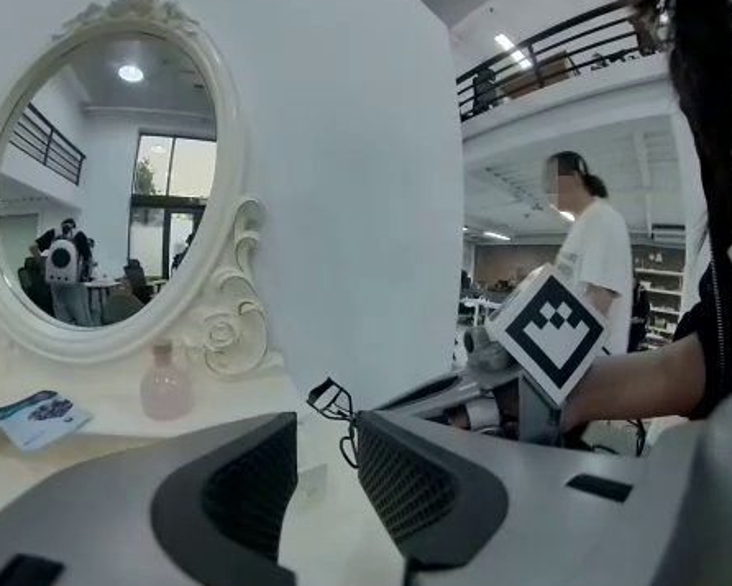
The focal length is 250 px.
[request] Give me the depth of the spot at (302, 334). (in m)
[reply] 0.482 m.
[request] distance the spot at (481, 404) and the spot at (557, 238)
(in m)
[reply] 5.729 m.
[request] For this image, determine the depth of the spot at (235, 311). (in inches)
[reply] 14.6 in.
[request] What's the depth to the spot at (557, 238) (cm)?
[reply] 433.6 cm.
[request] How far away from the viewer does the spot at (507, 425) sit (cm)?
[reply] 15.0 cm.
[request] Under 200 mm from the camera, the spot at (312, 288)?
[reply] No.
